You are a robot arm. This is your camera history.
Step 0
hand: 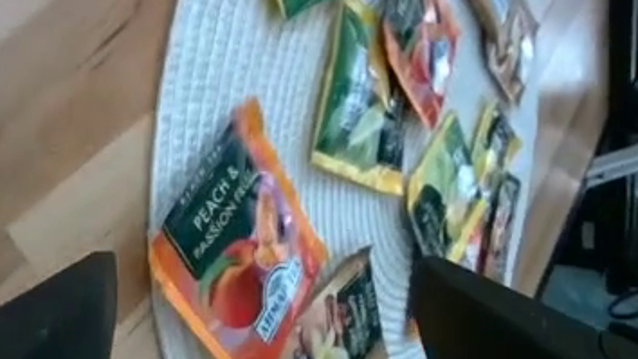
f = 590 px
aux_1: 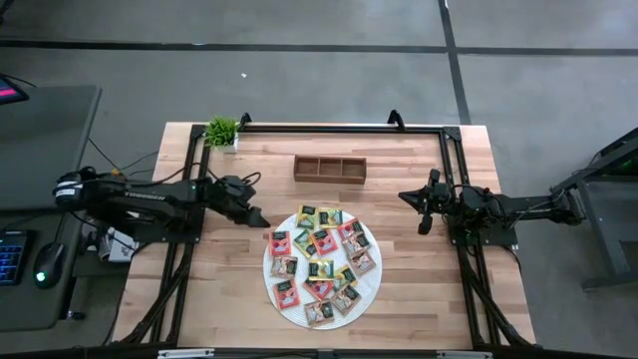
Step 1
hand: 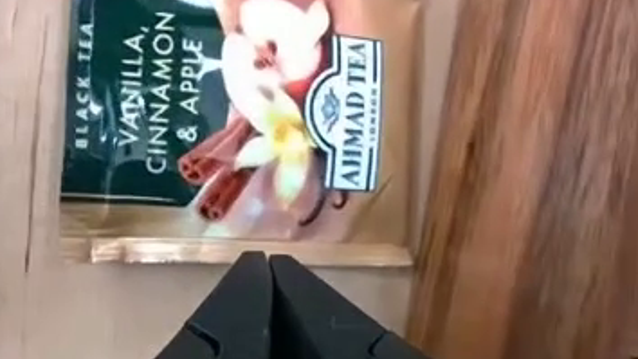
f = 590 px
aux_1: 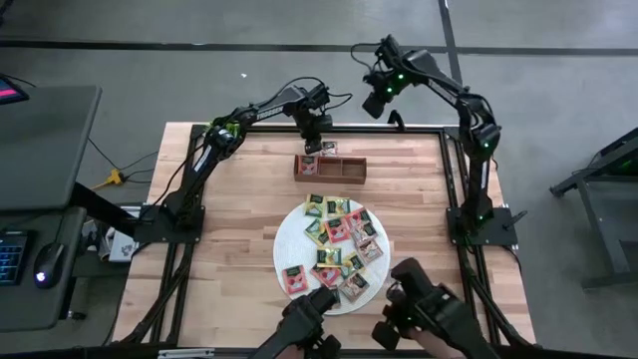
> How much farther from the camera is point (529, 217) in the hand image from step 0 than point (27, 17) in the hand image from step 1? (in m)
0.380 m
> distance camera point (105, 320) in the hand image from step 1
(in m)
0.110 m
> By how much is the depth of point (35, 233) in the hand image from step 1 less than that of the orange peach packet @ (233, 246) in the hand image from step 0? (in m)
0.071 m
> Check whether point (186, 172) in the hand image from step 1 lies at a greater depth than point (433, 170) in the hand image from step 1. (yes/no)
no
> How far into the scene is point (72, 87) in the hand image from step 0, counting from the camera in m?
0.129 m
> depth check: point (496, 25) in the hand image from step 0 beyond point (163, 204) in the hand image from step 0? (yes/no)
yes
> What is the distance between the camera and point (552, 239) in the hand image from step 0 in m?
0.559 m
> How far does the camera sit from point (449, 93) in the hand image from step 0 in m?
0.308 m
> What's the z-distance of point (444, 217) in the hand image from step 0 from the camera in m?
0.308 m
